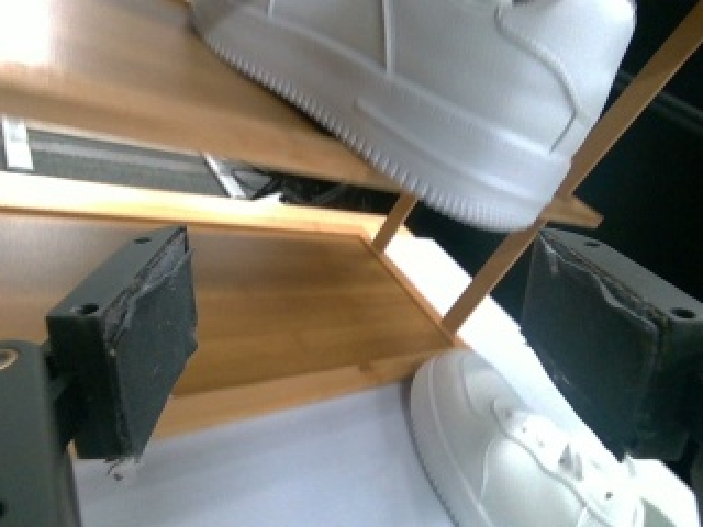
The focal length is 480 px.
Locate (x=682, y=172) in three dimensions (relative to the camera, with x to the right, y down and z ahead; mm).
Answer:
(750, -207, 1108)

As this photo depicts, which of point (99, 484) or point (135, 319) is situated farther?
point (99, 484)

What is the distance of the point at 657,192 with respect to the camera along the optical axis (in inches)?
44.78

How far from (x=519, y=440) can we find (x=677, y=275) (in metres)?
1.036

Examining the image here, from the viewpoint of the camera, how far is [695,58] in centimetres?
109.8

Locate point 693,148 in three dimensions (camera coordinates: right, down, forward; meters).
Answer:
(0.766, -0.259, 1.096)

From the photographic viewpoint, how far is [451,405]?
354mm

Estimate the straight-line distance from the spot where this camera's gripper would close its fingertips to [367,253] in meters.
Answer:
0.466

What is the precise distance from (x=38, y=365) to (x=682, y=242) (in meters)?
1.321

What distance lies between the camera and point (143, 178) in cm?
169.2

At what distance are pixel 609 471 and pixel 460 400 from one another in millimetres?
100

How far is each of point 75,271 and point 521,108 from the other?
0.300 meters

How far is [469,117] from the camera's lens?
184mm

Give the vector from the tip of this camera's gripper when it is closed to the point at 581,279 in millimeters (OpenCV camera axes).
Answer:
(37, -3, -23)

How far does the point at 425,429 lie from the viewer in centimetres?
36.1

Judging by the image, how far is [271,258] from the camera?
1.519 ft

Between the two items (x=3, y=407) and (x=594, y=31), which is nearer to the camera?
(x=3, y=407)

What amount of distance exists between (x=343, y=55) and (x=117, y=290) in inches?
6.79

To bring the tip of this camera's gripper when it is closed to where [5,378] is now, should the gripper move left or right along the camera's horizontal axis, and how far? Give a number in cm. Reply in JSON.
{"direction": "left", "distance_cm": 5.2}

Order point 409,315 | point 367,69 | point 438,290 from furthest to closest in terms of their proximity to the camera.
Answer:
point 438,290 → point 409,315 → point 367,69

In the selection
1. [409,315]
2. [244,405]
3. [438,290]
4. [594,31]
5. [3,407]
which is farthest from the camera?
[438,290]

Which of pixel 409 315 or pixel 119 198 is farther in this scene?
pixel 409 315

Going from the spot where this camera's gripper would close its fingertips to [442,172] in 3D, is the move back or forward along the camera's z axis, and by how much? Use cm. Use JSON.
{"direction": "forward", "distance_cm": 7.8}

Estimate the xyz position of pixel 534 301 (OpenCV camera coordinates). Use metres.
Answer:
(0.040, 0.008, 0.105)

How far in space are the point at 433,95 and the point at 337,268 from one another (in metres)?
0.334

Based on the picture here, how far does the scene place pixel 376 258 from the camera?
58.0cm

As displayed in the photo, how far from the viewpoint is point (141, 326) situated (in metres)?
0.078
